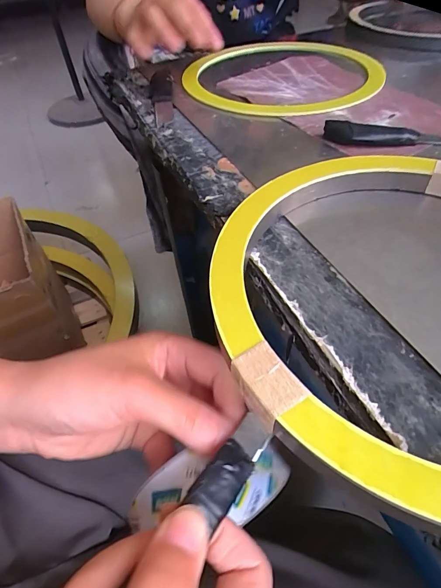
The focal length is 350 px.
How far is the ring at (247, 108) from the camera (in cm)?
40.0
